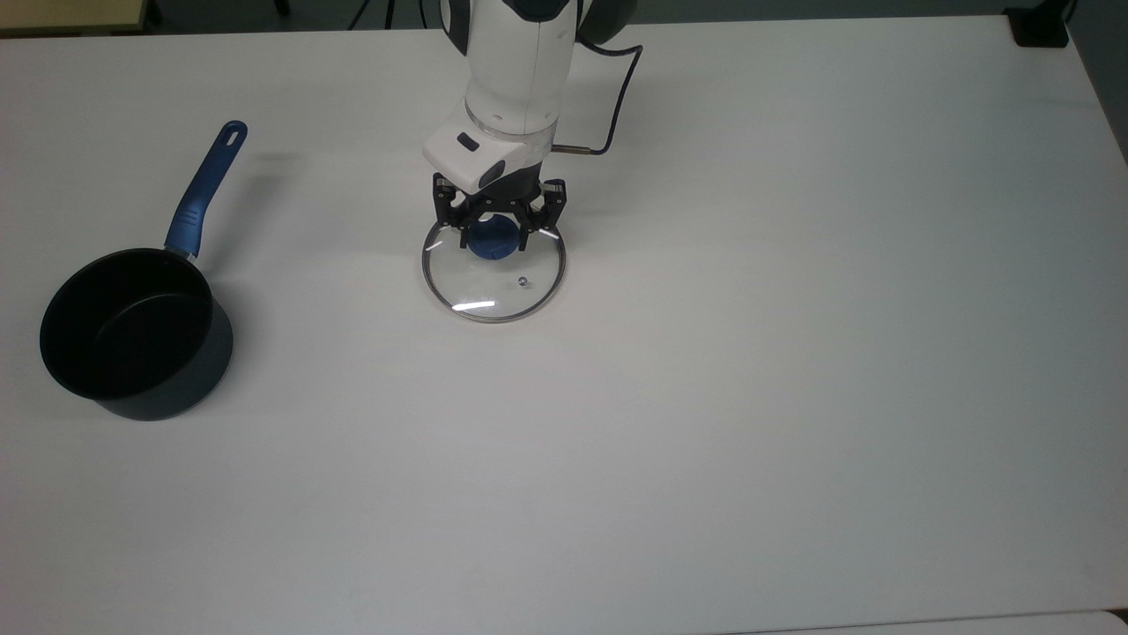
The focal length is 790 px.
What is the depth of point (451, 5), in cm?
66.3
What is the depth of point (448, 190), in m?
0.81
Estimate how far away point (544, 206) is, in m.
0.87
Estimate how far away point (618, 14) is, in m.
0.71
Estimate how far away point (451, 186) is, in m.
0.81
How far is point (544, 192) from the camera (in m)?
0.83
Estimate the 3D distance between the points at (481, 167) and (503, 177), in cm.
6.2
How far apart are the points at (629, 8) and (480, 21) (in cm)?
16.5
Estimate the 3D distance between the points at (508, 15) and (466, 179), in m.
0.15
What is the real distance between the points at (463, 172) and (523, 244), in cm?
21.5
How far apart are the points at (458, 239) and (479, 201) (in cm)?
8.3
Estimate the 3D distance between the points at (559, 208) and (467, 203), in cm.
9.9
